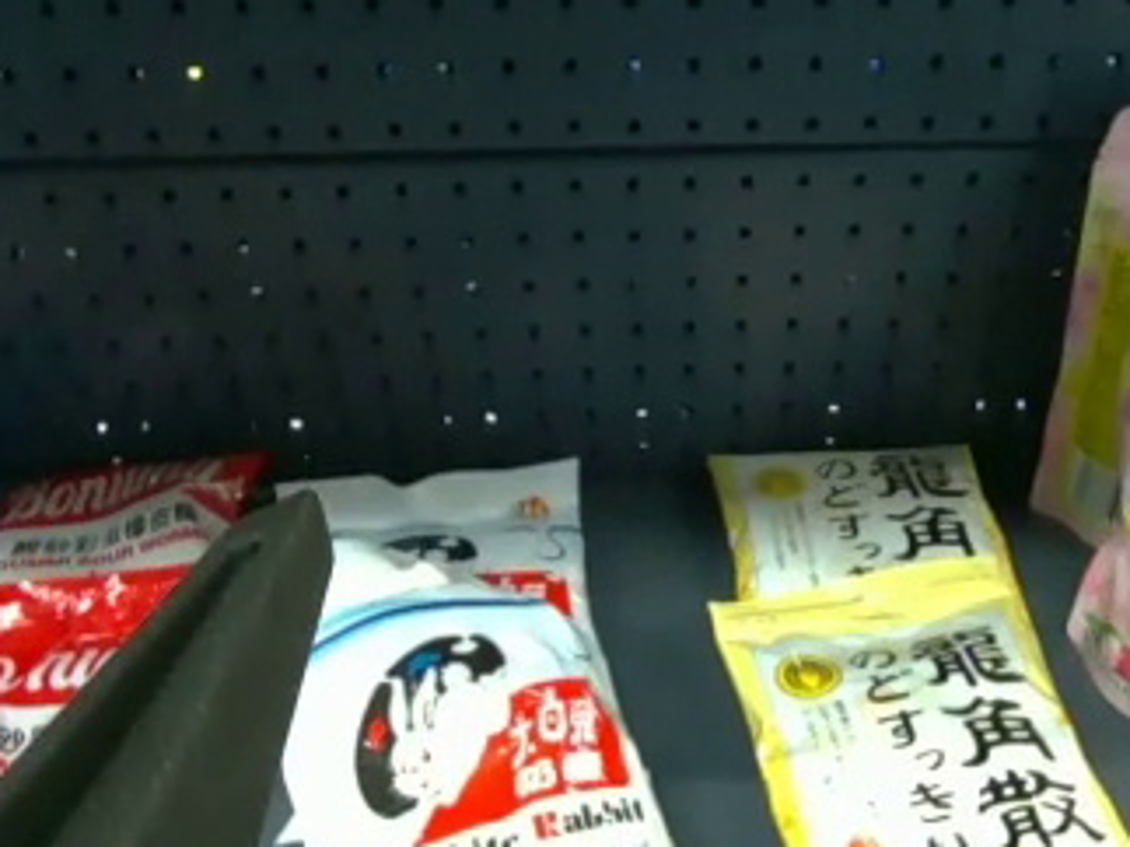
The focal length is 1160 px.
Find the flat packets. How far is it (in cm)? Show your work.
Position in the image: (925, 729)
Edge pixels: (780, 830), (1079, 742)
Apparent span = √((1079 − 780)² + (830 − 742)²) = 312 px
True span ≈ 10.8 cm
Distance from the camera = focal length × true span ÷ apparent span = 1160 × 10.8 ÷ 312 = 40.2 cm
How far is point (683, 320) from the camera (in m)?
0.461
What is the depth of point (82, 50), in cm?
37.8
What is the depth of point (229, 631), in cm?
10.4
